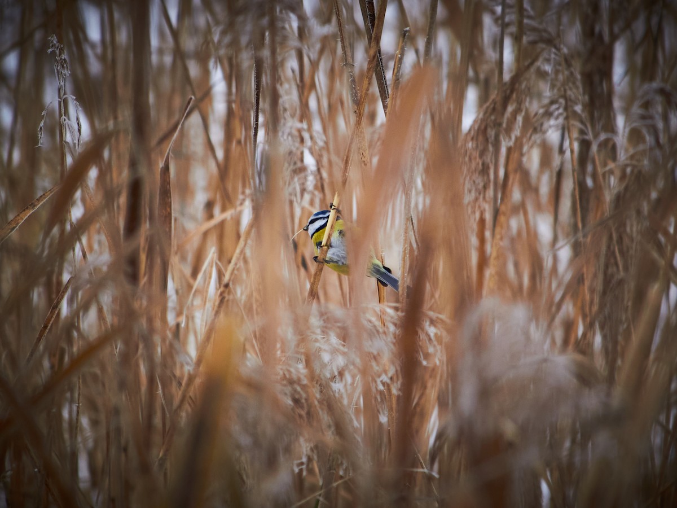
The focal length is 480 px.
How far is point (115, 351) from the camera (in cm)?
48.9
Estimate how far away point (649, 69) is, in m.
0.77
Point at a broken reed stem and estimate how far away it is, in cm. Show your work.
Pixel: (166, 206)
Opposite edges: (162, 293), (190, 95)
Span in pixels = √((190 - 162)² + (293 - 95)²) = 200 px
Physical span ≈ 22.0 cm
Depth = focal length × physical span / span in pixels = 480 × 22.0 / 200 = 52.8 cm
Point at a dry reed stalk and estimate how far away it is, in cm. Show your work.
Pixel: (203, 347)
Opposite edges: (158, 467), (250, 219)
Span in pixels = √((250 - 158)² + (467 - 219)²) = 265 px
Physical span ≈ 26.7 cm
Depth = focal length × physical span / span in pixels = 480 × 26.7 / 265 = 48.4 cm
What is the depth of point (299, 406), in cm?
46.8
